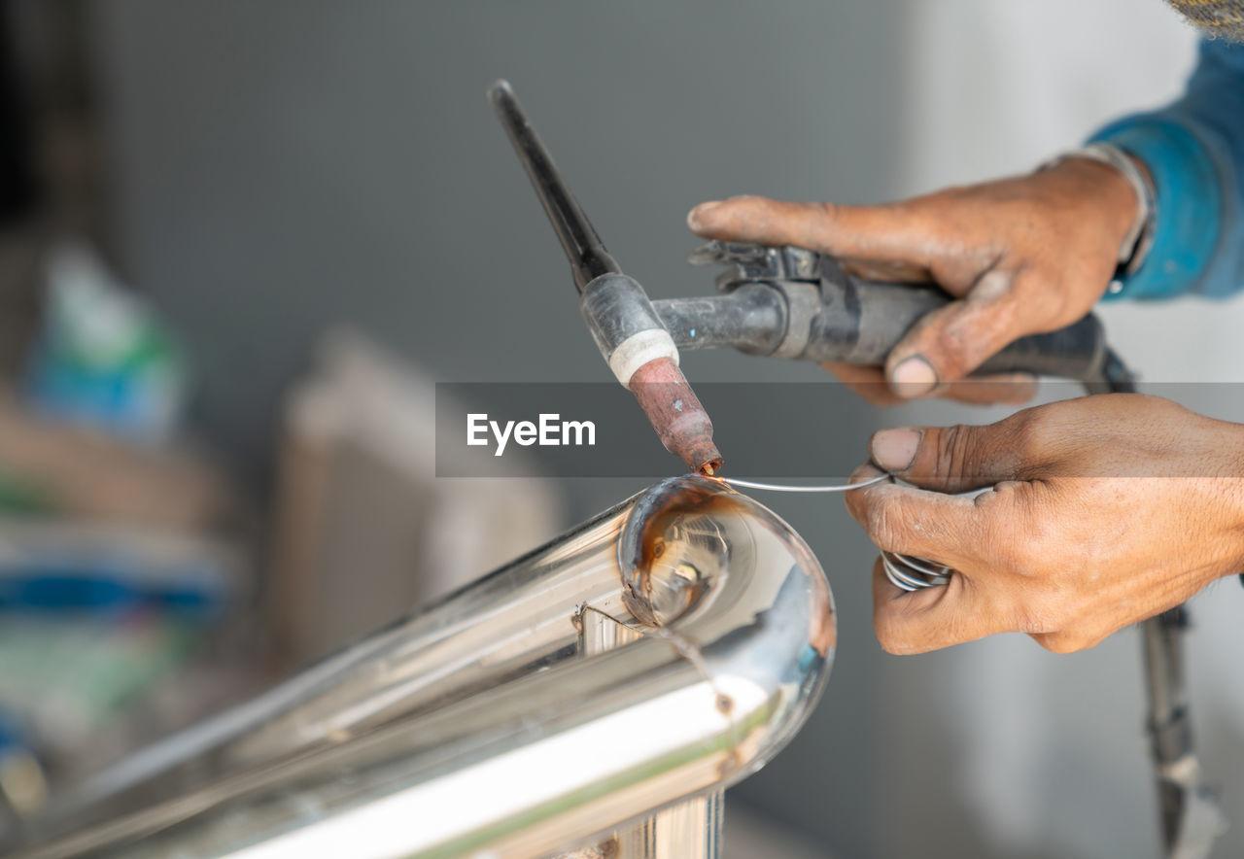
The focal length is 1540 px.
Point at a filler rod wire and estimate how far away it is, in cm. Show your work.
Position in the image: (805, 488)
Edge pixels: (722, 479), (889, 479)
Span in the image = 889 - 722 = 167 px
Actual span ≈ 6.0 cm
Distance = focal length · actual span / span in the image = 1540 · 6.0 / 167 = 55.3 cm
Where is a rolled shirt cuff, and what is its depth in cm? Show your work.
Position in the image: (1173, 207)
Edge pixels: (1164, 120), (1180, 293)
Span in the image = √((1180 - 1164)² + (293 - 120)²) = 174 px
Actual span ≈ 8.0 cm
Distance = focal length · actual span / span in the image = 1540 · 8.0 / 174 = 70.8 cm
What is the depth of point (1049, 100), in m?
0.95
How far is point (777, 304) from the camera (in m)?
0.55
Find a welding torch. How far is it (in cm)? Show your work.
Position in the image: (756, 315)
Edge pixels: (572, 270), (1124, 384)
Span in the image = √((1124 - 572)² + (384 - 270)²) = 564 px
Actual span ≈ 20.2 cm
Distance = focal length · actual span / span in the image = 1540 · 20.2 / 564 = 55.2 cm
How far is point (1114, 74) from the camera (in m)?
0.91
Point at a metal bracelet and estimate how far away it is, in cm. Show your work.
Position in the image: (1143, 204)
Edge pixels: (1101, 141), (1143, 260)
Span in the image = √((1143 - 1101)² + (260 - 141)²) = 126 px
Actual span ≈ 5.7 cm
Distance = focal length · actual span / span in the image = 1540 · 5.7 / 126 = 69.7 cm
